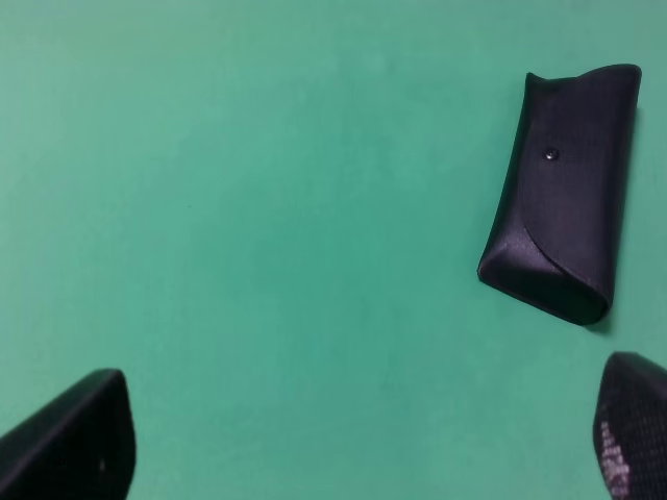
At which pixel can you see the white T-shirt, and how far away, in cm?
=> white T-shirt not found
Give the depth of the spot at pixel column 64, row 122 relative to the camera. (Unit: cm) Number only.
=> 38.7
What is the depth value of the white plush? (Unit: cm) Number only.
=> white plush not visible
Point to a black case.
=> column 563, row 188
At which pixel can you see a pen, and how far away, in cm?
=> can't see any pen
